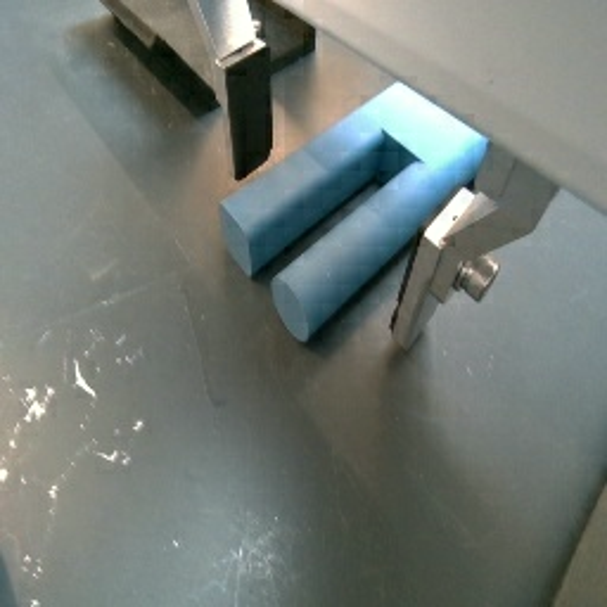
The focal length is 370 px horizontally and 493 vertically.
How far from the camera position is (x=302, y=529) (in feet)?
0.351

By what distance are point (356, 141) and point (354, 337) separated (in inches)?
2.59

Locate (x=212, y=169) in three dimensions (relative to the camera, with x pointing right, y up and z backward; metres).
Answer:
(-0.041, 0.050, -0.180)

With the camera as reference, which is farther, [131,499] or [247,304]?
[247,304]

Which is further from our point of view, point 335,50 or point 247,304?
point 335,50

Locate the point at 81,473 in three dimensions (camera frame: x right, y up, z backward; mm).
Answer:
(-66, -39, -113)

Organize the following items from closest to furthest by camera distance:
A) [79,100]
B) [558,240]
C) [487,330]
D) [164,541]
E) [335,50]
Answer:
[164,541]
[487,330]
[558,240]
[79,100]
[335,50]

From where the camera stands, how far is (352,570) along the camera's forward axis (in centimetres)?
10.3

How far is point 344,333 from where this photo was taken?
0.138m

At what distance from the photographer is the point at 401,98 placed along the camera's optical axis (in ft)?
0.574

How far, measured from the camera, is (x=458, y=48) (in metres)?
0.062

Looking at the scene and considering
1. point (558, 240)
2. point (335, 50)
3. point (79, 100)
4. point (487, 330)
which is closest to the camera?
point (487, 330)

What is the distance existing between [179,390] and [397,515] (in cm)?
7.6

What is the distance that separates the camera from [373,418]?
0.123 meters

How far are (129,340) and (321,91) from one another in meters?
0.149

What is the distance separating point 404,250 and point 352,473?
76mm

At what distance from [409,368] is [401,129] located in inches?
3.23

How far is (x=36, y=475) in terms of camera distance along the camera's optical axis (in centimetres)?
11.2

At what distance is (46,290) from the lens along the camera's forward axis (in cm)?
14.5

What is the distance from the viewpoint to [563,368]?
13.3cm

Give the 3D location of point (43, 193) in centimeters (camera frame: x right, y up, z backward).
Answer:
(-11.7, 3.9, -17.0)

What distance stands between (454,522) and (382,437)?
2.7 cm

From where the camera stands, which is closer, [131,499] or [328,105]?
[131,499]
